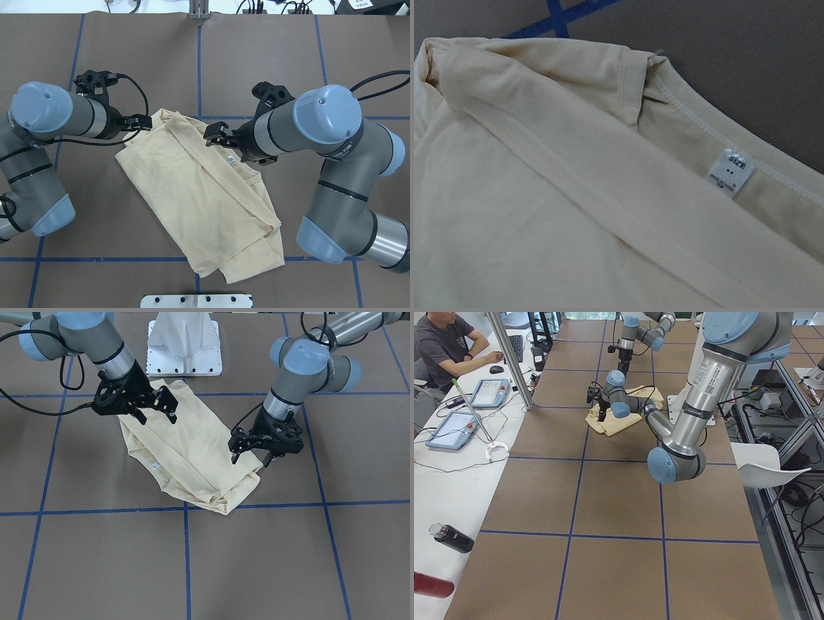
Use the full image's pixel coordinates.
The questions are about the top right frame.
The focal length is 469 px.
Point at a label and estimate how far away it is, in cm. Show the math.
Location: (731, 172)
Edge pixels: (719, 186), (742, 156)
Size in pixels = √((742 − 719)² + (186 − 156)²) = 38 px
Physical size ≈ 2.4 cm
Depth = focal length × physical size / size in pixels = 469 × 2.4 / 38 = 29.6 cm
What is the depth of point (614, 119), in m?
0.316
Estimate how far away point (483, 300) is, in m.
0.358
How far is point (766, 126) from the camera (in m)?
0.278
